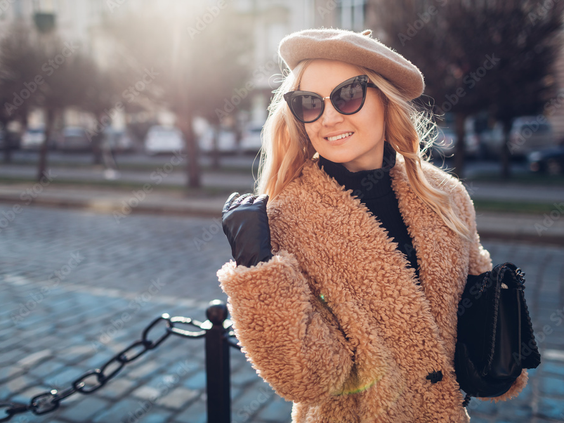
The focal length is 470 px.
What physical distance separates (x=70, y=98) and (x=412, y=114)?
708 inches

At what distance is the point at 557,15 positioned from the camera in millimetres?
10468

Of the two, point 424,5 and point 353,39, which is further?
point 424,5

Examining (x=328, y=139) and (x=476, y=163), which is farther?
(x=476, y=163)

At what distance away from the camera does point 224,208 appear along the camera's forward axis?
1434 millimetres

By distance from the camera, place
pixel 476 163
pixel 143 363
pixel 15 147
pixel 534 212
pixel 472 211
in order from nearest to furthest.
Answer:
1. pixel 472 211
2. pixel 143 363
3. pixel 534 212
4. pixel 476 163
5. pixel 15 147

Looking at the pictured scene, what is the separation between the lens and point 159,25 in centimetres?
1243

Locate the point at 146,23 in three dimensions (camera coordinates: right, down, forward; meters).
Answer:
(-3.58, -4.96, 12.48)

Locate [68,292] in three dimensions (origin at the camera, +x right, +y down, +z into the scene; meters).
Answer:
(-2.31, 0.88, 5.14)

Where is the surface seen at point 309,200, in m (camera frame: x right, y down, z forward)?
(0.09, -0.03, 1.53)

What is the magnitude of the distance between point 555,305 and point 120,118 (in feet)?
123

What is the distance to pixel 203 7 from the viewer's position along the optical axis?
11638 millimetres

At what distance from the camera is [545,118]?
2127 cm

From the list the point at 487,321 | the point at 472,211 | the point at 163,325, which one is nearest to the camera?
the point at 487,321

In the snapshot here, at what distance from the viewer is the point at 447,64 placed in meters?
10.6

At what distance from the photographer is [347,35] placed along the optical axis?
1.46m

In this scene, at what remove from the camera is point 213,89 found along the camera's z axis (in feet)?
48.4

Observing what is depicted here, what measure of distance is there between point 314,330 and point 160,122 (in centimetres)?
3636

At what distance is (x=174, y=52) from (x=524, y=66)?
8.44 m

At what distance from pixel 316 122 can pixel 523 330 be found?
0.94m

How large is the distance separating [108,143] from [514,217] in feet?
64.7

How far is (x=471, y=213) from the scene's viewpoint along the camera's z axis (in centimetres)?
178

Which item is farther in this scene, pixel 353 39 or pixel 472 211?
pixel 472 211
